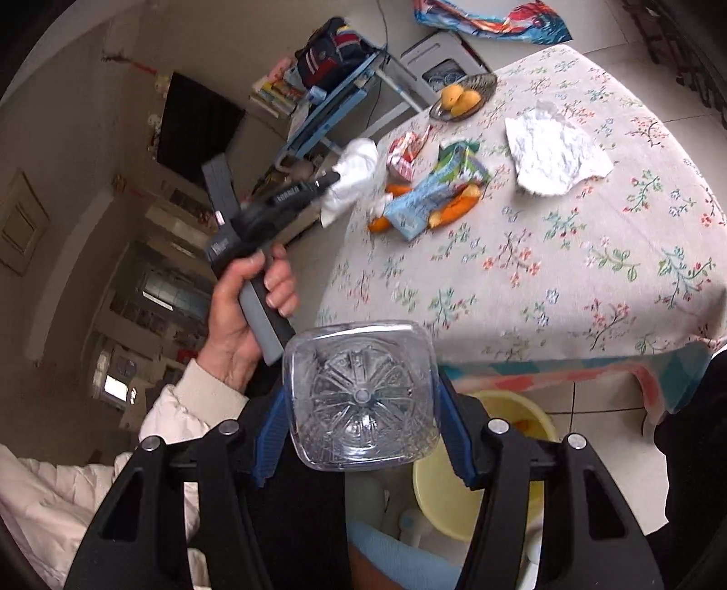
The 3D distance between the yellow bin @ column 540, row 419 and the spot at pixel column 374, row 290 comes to 26 centimeters.
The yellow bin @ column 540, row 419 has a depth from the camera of 26 centimeters.
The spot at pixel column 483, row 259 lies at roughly 22 centimeters from the camera.
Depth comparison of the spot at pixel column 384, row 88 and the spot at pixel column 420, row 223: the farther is the spot at pixel column 384, row 88.
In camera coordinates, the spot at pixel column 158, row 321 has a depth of 373 centimeters.
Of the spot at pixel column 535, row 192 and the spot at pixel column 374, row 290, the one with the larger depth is the spot at pixel column 374, row 290.
